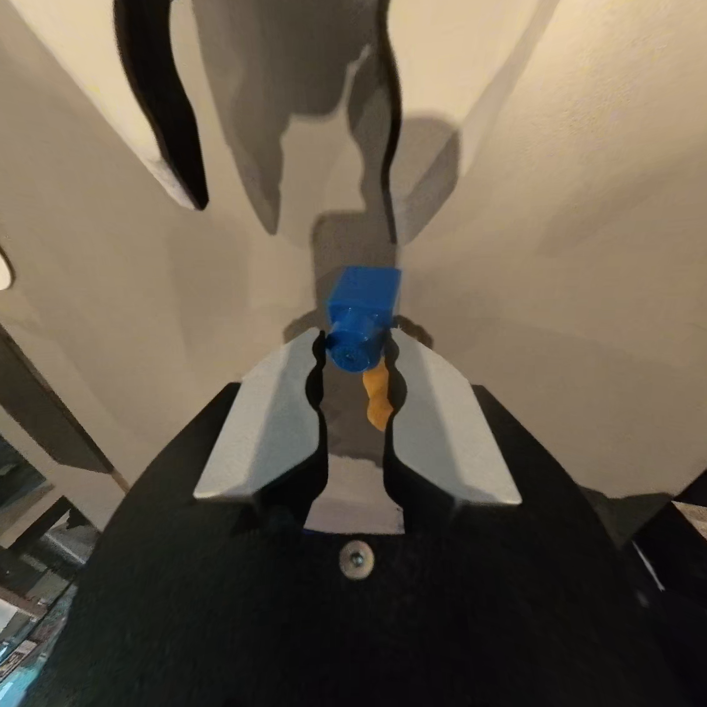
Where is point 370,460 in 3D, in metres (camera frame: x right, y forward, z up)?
(0.016, 0.276, -0.100)

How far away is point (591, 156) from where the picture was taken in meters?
0.126

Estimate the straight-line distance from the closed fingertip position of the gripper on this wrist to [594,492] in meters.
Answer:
0.245

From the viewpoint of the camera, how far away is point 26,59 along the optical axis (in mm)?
150

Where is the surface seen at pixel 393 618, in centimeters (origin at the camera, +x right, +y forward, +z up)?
(0.6, 4.3, -3.9)

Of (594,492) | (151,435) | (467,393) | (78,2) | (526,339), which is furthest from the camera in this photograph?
(151,435)

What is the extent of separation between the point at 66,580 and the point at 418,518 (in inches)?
233.77

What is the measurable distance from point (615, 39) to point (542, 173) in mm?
43

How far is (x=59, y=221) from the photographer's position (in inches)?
7.89

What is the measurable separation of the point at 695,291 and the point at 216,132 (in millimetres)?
251

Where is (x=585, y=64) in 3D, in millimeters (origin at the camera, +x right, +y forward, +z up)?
(88, 112, 109)

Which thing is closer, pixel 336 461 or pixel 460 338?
pixel 460 338

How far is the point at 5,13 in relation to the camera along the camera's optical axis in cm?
14.1

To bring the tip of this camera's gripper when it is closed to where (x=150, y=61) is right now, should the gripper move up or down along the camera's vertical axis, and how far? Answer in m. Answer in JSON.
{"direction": "up", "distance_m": 0.048}

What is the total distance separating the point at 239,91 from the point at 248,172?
0.033 meters

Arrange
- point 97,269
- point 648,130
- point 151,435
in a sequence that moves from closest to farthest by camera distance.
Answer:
point 648,130, point 97,269, point 151,435

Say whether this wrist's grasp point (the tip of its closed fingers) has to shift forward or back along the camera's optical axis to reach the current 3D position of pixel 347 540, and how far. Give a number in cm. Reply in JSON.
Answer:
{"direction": "back", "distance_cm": 9.2}

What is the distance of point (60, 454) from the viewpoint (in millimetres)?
411

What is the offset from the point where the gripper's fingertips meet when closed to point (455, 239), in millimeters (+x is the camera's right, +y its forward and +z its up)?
(53, 12, 51)

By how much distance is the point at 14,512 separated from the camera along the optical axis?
6.121 ft

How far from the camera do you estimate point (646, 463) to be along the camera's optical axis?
0.689 feet

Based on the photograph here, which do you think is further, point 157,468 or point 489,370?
point 489,370

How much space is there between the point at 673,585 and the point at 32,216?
45.18 inches

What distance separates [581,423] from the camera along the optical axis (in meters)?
0.203

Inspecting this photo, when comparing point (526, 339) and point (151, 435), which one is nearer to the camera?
point (526, 339)

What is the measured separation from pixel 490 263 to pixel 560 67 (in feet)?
0.250

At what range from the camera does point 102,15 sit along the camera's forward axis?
0.048 meters
